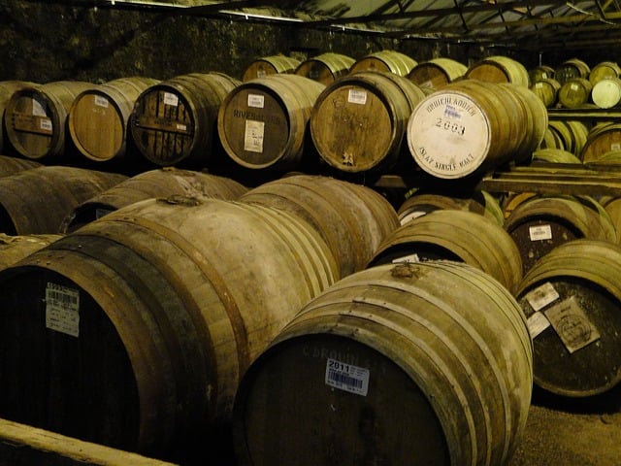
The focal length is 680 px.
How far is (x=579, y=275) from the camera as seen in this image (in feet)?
13.1

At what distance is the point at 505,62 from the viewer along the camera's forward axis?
10.0m

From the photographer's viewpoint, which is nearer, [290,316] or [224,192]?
[290,316]

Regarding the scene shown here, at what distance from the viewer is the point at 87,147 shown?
627 centimetres

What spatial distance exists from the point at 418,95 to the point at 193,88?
1974 mm

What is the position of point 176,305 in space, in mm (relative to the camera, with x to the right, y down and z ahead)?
(-493, 265, 2477)

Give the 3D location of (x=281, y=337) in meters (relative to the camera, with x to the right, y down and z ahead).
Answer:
(-0.10, 0.35, 2.27)

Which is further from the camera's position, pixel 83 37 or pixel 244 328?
pixel 83 37

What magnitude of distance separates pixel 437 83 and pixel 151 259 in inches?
304

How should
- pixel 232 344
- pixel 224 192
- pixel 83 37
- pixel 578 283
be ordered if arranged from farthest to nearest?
1. pixel 83 37
2. pixel 224 192
3. pixel 578 283
4. pixel 232 344

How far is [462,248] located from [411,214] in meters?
1.55

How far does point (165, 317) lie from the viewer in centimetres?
242

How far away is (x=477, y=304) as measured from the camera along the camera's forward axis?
2.62 m

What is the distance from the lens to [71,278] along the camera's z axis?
2.34m

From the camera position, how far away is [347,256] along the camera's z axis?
4.33 m

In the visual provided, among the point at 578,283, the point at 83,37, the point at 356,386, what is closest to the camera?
the point at 356,386

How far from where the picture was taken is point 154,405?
2.33 metres

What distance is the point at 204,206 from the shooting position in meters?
2.98

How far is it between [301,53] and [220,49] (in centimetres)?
265

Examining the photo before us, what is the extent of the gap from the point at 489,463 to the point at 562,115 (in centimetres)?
1203

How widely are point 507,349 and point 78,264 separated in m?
1.63

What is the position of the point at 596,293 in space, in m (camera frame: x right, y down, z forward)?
(1.70, 0.36, 4.01)
